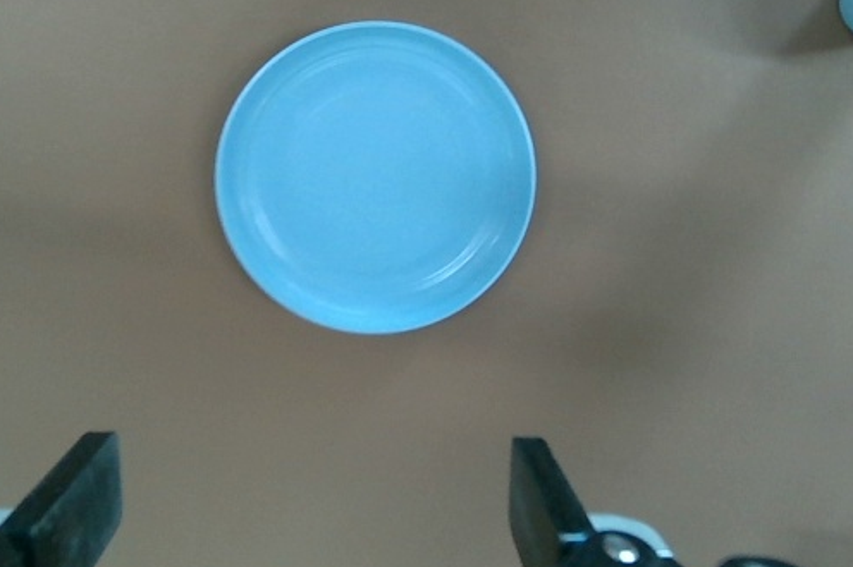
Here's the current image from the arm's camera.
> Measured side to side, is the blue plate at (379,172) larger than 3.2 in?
Yes
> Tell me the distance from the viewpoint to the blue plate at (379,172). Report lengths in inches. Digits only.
17.0
